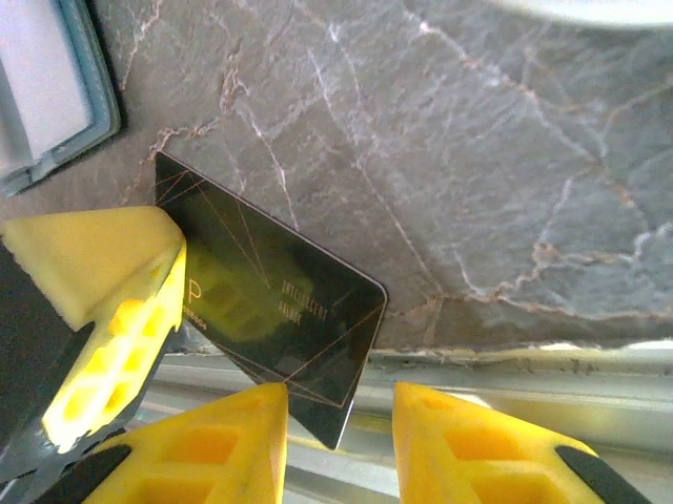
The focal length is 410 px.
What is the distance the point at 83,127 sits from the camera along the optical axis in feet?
0.44

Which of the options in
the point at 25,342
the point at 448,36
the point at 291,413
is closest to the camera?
the point at 448,36

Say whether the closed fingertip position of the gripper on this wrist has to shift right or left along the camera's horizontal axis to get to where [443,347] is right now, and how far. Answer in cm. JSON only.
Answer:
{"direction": "right", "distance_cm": 1.9}

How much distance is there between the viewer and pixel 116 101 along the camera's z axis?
0.424 ft

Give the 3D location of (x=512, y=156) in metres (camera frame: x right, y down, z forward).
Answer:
(0.026, -0.014, 0.062)

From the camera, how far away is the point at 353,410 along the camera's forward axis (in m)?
0.11

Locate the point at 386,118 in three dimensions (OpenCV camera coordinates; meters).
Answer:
(0.008, -0.023, 0.073)

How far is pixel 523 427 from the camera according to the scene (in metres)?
0.07

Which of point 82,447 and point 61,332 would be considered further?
point 82,447

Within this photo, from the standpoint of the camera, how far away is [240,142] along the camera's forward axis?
99mm

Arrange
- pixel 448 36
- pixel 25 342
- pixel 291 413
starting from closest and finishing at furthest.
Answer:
pixel 448 36 → pixel 25 342 → pixel 291 413

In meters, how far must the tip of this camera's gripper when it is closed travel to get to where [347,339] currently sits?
0.01

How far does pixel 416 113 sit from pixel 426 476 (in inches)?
2.30

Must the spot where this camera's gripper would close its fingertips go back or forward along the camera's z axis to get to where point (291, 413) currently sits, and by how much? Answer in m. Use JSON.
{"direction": "forward", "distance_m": 0.020}

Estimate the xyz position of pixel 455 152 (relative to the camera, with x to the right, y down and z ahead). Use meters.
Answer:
(0.019, -0.016, 0.067)

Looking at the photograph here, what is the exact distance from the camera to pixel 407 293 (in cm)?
8.1

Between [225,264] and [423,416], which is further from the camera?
[225,264]

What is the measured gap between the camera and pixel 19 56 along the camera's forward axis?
0.15 metres

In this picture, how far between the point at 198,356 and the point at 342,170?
0.335ft

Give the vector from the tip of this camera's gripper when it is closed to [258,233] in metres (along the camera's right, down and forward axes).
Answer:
(-0.021, -0.039, 0.010)

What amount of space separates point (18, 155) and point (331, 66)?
167 mm

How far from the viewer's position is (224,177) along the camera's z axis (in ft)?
0.35

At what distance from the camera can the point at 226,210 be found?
0.353 feet

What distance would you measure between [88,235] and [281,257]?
50 mm

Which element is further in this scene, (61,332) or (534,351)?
(61,332)

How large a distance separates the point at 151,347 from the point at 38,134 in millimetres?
101

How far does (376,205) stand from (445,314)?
0.96 inches
